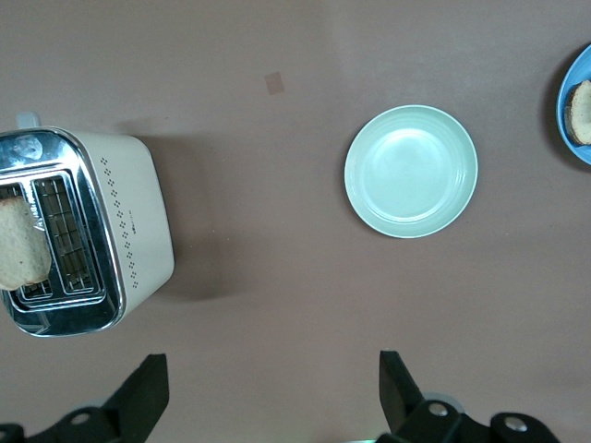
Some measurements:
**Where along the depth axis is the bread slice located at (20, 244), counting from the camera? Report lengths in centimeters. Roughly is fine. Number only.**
41

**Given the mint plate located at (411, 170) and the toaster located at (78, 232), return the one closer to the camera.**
toaster

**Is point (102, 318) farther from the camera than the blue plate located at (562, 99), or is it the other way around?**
blue plate located at (562, 99)

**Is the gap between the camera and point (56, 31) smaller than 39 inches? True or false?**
True

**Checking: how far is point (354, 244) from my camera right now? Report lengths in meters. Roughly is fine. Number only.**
0.59

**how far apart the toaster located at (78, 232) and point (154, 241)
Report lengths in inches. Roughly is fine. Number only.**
5

